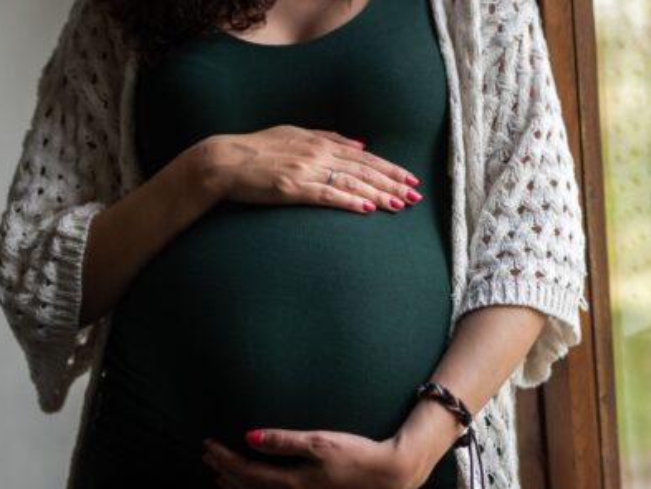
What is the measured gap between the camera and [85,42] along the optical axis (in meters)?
1.33

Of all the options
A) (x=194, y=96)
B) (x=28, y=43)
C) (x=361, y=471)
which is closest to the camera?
(x=361, y=471)

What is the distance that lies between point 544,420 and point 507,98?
1.77 ft

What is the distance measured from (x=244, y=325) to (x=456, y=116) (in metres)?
0.31

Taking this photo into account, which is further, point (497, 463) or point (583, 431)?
point (583, 431)

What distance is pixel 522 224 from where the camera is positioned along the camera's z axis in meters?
1.10

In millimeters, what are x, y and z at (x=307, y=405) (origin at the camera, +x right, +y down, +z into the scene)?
(-17, 152, 1065)

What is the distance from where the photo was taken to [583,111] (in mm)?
1398

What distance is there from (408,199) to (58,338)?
0.42 metres

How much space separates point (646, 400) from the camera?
1394mm

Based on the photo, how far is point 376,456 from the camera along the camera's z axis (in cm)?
101

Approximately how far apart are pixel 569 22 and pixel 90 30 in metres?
0.58

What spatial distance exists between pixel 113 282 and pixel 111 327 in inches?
2.8

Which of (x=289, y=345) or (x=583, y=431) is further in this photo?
(x=583, y=431)

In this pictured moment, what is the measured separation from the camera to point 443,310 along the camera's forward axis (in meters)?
1.13

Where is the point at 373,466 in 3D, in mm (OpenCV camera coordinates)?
(43, 198, 1005)

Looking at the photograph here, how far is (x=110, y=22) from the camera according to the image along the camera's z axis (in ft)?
4.34

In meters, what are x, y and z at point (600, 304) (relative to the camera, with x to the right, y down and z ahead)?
(0.35, 0.08, 1.41)

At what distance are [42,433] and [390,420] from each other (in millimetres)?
1621

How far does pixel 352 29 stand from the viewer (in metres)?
1.17

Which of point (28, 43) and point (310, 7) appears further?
point (28, 43)

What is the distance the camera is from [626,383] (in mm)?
1421

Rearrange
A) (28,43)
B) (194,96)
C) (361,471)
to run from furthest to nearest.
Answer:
(28,43), (194,96), (361,471)
